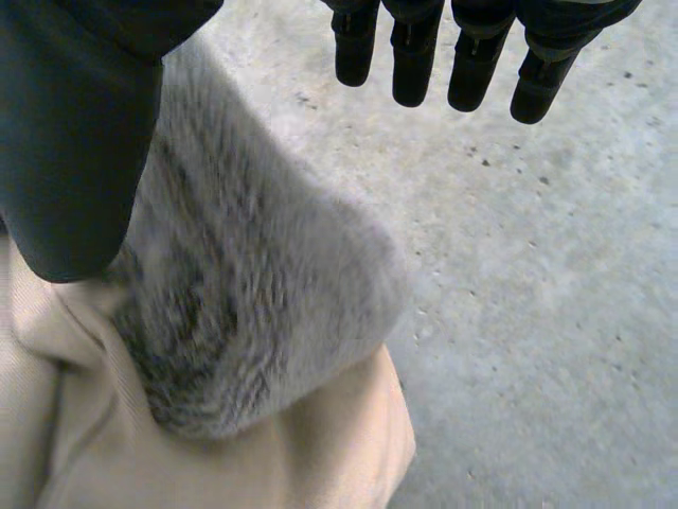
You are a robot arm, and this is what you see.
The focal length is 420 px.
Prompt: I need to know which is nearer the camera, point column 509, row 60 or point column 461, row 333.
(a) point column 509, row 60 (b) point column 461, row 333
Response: a

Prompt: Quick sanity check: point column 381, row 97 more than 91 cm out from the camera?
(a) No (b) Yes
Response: a

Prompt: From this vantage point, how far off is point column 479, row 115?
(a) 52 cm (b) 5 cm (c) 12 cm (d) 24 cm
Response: a

